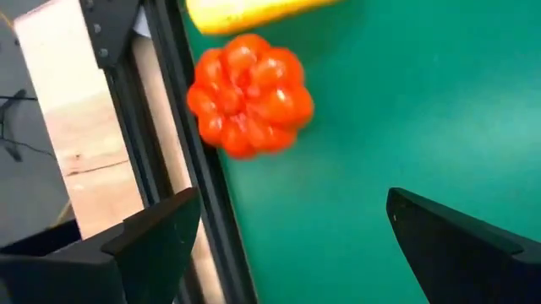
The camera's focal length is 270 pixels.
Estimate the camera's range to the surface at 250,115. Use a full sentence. Relative to the camera, the surface at 250,115 sits at a depth of 16.9 centimeters.
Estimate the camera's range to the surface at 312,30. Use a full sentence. Relative to the camera, the surface at 312,30 sits at a depth of 20.0 centimeters.
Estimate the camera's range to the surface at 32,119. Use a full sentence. Relative to the camera, the surface at 32,119 sits at a depth of 144.7 centimeters.
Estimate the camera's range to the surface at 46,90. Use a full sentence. Relative to the camera, the surface at 46,90 sits at a depth of 28.0 centimeters.
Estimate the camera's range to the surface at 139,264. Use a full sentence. Relative to the camera, the surface at 139,264 sits at a depth of 6.6 centimeters.
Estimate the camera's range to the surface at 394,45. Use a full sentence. Relative to the camera, the surface at 394,45 sits at a depth of 18.7 centimeters.
